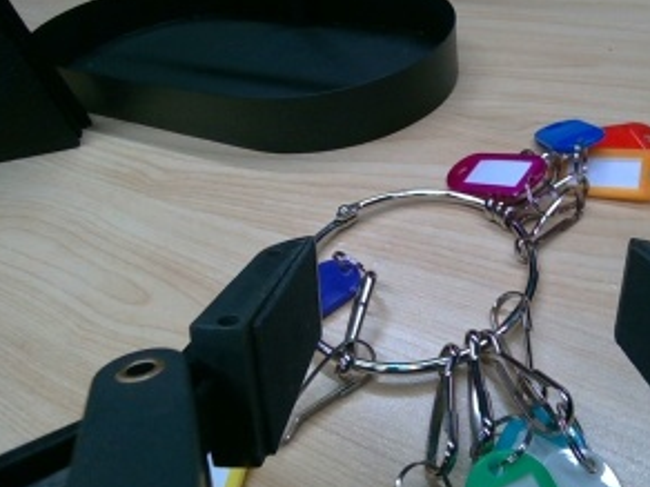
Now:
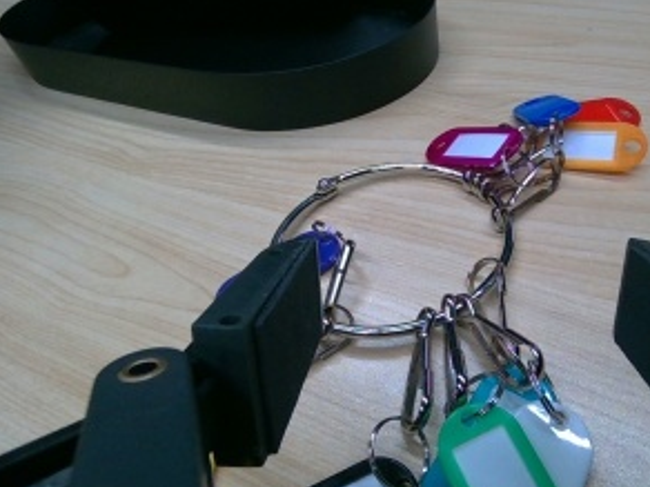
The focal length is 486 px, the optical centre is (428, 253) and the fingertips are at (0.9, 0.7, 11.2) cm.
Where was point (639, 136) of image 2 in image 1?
out of view
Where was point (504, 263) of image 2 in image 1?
[528, 297]
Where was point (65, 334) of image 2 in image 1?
[84, 363]
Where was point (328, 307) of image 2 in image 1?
[349, 343]
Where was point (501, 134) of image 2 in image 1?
[525, 161]
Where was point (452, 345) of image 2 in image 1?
[478, 385]
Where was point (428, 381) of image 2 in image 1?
[453, 423]
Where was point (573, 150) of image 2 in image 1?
[597, 177]
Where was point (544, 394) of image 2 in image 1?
[573, 440]
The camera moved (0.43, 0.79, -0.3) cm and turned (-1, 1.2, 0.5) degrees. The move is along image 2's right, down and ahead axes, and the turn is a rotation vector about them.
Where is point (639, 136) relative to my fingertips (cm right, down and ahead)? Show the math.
Match in image 1: out of view, so can't triangulate
Depth: about 19.3 cm
Right of the camera = (x - centre x) * depth / focal length = (639 - 428) * 19.3 / 486 = 8.4 cm
Down from the camera = (y - centre y) * depth / focal length = (136 - 253) * 19.3 / 486 = -4.6 cm
From the fingertips = (right, down, depth) - fingertips = (8.4, -4.6, 19.3) - (0.9, 0.7, 11.2) = (7.5, -5.3, 8.1) cm
Between the fingers? no
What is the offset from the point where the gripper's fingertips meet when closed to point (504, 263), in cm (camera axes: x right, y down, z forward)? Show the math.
Match in image 1: (528, 297)
Lens distortion: small
Corrected for the turn = (528, 297) rotated by (1, -1.2, -0.5) degrees = (518, 287)
Shift in y = 287 - 263 = 24 px
Pixels from centre = 287 - 253 = 34 px
Depth = (focal length * move down - pixels from centre * move ahead) / shift = (486 * 0.79 - 34 * (-0.3)) / 24 = (383.94 - (-10.2)) / 24 = 394.14 / 24 = 16.4 cm
Right of the camera = (x - centre x) * depth / focal length = (504 - 428) * 16.4 / 486 = 2.6 cm
Down from the camera = (y - centre y) * depth / focal length = (263 - 253) * 16.4 / 486 = 0.3 cm
From the fingertips = (right, down, depth) - fingertips = (2.6, 0.3, 16.4) - (0.9, 0.7, 11.2) = (1.7, -0.4, 5.2) cm
Between the fingers? no
